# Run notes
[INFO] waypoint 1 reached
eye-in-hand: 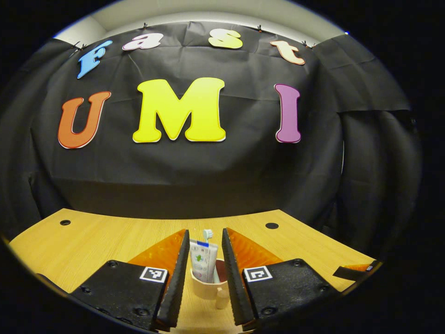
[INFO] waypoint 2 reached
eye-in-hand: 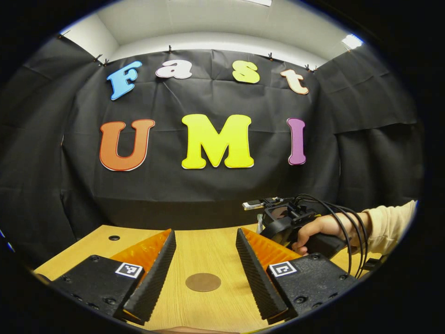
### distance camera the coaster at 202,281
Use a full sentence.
The camera sees the coaster at 202,281 at a depth of 10.8 in.

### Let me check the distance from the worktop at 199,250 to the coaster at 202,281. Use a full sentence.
The straight-line distance between the worktop at 199,250 and the coaster at 202,281 is 7.1 in.

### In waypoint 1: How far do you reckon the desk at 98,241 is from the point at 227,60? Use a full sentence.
A string stretched from the desk at 98,241 to the point at 227,60 would measure 37.6 in.

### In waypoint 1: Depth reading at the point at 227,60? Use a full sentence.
The camera sees the point at 227,60 at a depth of 20.8 in.

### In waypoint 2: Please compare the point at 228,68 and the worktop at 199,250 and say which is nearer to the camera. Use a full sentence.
Weighing the point at 228,68 against the worktop at 199,250 for camera distance, the nearer is the worktop at 199,250.

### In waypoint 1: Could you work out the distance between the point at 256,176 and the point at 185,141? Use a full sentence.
The Euclidean distance from the point at 256,176 to the point at 185,141 measures 12.7 in.

